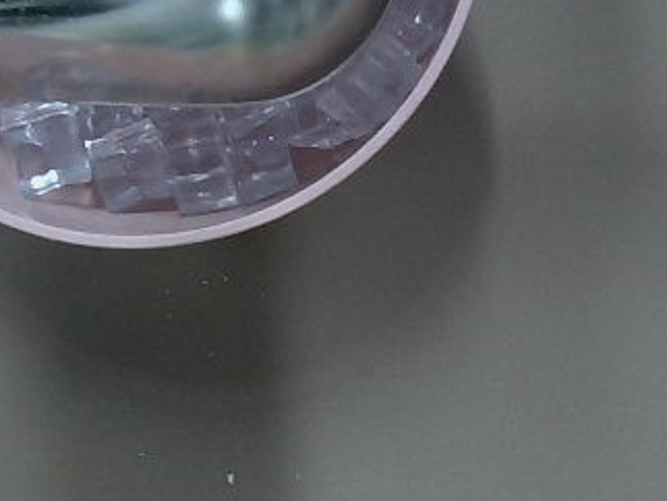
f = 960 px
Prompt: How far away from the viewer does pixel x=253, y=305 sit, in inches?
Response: about 14.3 inches

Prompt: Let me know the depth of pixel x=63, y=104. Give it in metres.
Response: about 0.306 metres

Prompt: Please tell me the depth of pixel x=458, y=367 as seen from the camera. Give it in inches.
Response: about 14.0 inches

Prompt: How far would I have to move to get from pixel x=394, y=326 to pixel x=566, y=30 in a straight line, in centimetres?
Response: about 12.9 centimetres

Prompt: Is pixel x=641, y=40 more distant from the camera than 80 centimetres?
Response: no

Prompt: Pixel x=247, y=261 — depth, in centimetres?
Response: about 36.5 centimetres

